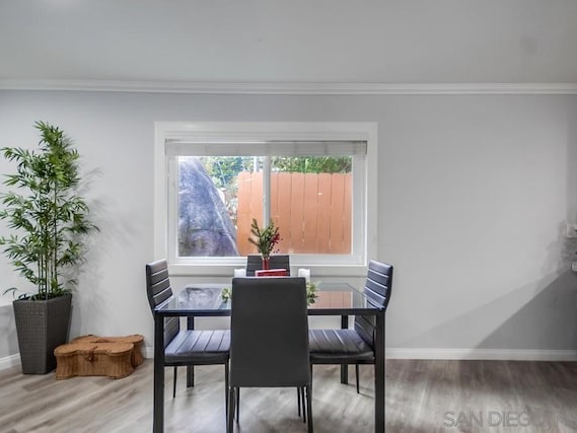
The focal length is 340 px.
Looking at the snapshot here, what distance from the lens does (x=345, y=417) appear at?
2206 mm

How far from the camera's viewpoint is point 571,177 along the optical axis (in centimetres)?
314

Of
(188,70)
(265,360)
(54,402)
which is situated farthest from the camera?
(188,70)

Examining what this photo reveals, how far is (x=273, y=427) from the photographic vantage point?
82.1 inches

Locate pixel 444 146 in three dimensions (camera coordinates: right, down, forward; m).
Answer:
(1.40, -0.63, 3.14)

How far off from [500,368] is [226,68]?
3.38m

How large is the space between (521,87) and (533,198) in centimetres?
98

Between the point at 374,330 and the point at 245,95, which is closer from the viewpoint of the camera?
the point at 374,330

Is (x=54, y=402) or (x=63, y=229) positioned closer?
(x=54, y=402)

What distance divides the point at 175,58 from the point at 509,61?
2512mm

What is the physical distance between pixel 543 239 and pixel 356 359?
2250 millimetres

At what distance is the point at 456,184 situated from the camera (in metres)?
3.14

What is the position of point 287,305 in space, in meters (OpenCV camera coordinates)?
(-0.01, 0.46, 1.76)

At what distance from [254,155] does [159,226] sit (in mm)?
1075

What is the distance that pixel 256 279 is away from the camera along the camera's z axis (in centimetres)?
173

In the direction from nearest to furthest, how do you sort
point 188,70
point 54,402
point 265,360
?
point 265,360 < point 54,402 < point 188,70

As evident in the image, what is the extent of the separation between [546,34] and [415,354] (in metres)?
2.60

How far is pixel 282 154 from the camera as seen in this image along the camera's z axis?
315cm

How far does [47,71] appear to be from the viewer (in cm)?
279

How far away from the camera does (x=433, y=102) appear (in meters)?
3.15

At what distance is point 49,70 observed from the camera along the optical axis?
9.08 ft

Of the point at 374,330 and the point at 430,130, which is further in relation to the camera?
the point at 430,130

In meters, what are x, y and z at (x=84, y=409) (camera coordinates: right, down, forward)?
(-1.35, 1.28, 2.23)
